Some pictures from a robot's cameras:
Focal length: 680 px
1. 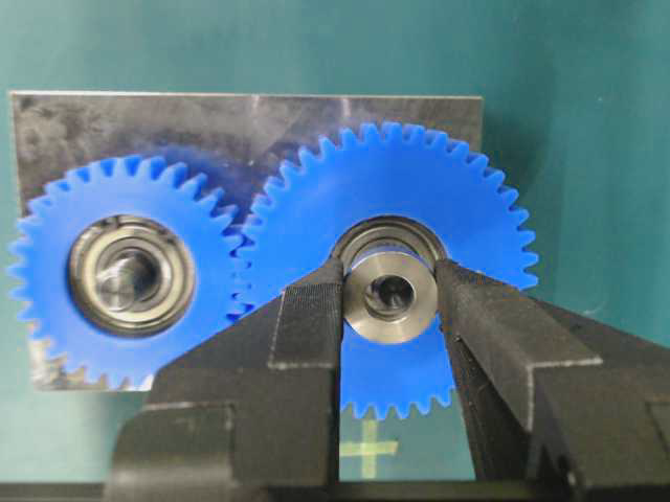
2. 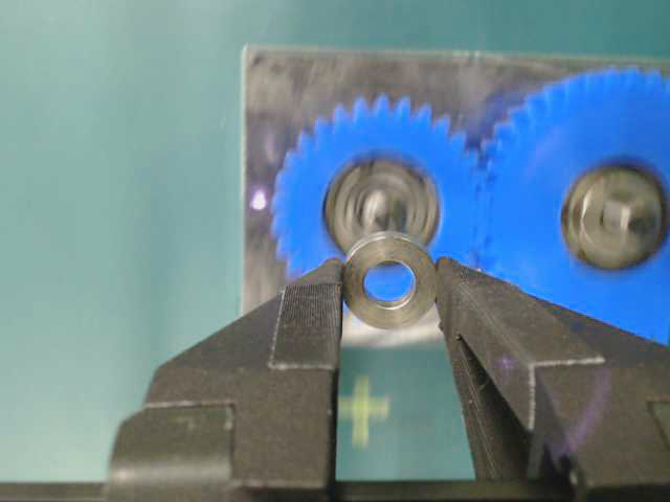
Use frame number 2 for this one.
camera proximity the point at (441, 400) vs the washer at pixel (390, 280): the washer at pixel (390, 280)
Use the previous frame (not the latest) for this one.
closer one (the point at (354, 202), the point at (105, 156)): the point at (354, 202)
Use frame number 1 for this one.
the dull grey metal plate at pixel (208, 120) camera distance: 0.22 meters
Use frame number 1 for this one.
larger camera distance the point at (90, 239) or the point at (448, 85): the point at (448, 85)
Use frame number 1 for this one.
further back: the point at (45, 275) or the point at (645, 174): the point at (645, 174)
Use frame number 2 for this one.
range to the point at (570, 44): 0.26 meters
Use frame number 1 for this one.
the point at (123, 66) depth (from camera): 0.24 meters
